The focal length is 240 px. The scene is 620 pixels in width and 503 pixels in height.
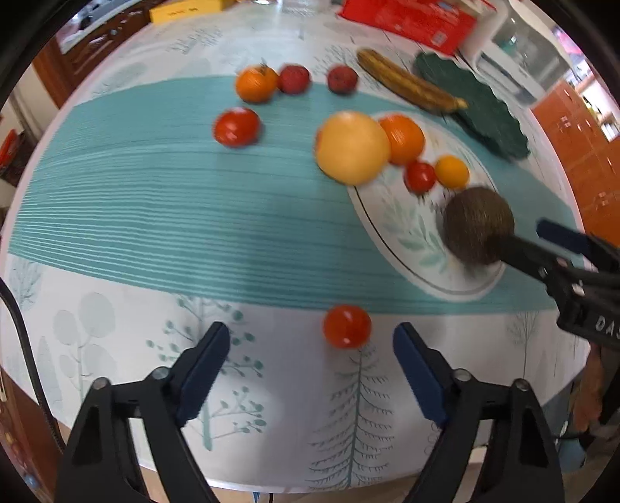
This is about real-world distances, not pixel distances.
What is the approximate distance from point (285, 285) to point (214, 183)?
0.297 feet

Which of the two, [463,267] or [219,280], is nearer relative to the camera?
[219,280]

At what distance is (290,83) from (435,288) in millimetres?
219

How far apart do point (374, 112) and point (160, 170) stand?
0.21 meters

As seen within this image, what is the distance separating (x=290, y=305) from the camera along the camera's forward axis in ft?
0.48

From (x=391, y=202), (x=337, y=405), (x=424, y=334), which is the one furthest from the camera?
(x=391, y=202)

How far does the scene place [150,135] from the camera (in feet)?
0.52

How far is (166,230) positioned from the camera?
0.471 ft

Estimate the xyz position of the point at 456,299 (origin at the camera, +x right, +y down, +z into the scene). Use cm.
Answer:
(12.0, 3.0, 16.6)

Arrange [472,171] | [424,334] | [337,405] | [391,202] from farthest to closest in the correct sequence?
[472,171] → [391,202] → [424,334] → [337,405]

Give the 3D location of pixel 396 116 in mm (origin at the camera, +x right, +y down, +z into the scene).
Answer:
(72, -120, 160)

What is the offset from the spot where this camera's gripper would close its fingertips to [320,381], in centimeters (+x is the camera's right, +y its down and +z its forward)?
(0.8, 4.0, 0.6)

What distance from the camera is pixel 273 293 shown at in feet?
0.48

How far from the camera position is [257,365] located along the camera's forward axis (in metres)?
0.13

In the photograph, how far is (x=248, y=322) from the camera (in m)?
0.14

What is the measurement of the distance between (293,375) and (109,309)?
0.449ft

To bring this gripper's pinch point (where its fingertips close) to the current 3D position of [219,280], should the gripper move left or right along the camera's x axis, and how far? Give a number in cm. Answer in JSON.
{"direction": "left", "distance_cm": 5.6}

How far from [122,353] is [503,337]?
1.062ft

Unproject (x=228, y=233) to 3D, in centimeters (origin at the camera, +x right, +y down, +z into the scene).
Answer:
(-5.3, -1.9, 15.0)

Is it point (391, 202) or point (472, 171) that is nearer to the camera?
point (391, 202)

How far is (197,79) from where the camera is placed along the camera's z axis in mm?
184

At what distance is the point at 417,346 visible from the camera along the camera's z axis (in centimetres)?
8.4

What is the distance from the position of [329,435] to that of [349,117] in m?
0.21

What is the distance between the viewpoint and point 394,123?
0.16m

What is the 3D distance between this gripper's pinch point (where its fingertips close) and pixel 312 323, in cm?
1.5

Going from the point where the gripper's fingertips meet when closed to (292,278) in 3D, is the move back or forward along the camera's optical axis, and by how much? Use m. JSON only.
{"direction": "forward", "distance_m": 0.019}
